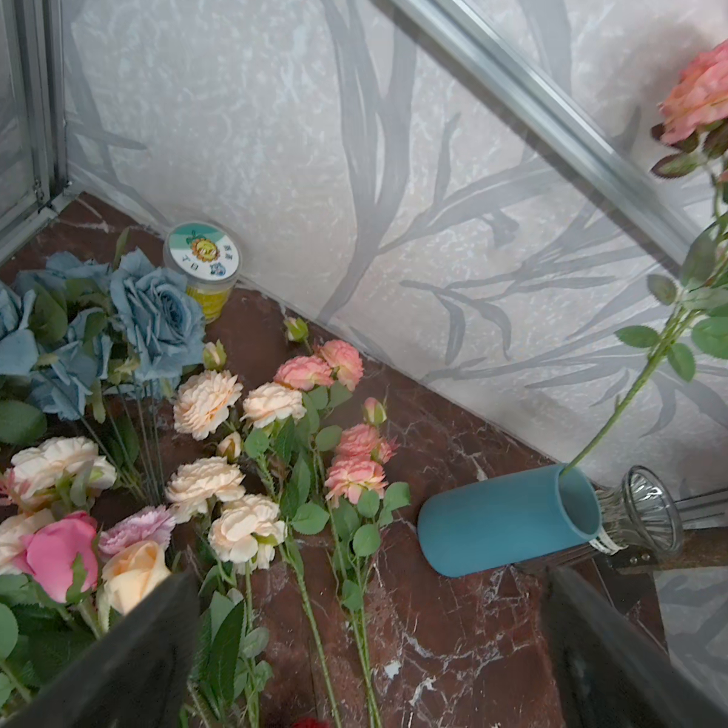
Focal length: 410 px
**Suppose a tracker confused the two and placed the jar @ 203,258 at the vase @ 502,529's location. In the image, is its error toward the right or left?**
Right

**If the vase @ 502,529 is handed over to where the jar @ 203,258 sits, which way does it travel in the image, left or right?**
Left

